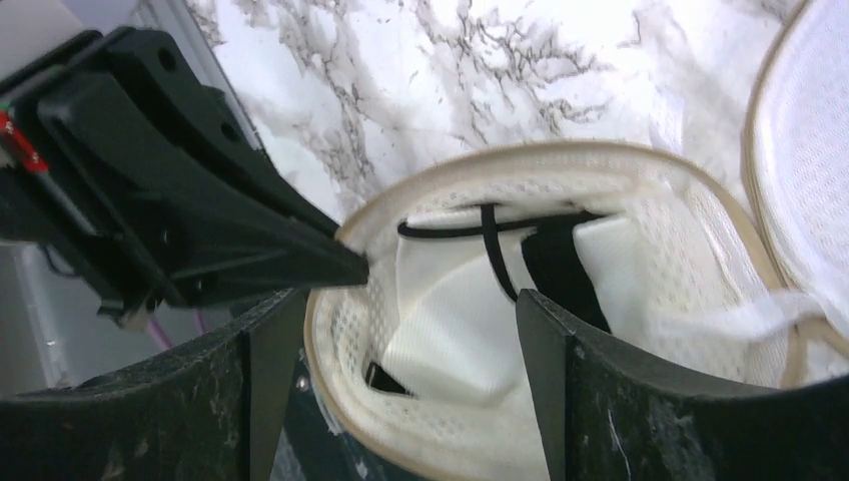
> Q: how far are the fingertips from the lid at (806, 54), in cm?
around 15.4 cm
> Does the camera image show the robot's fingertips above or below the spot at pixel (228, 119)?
below
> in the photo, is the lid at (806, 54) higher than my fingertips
yes
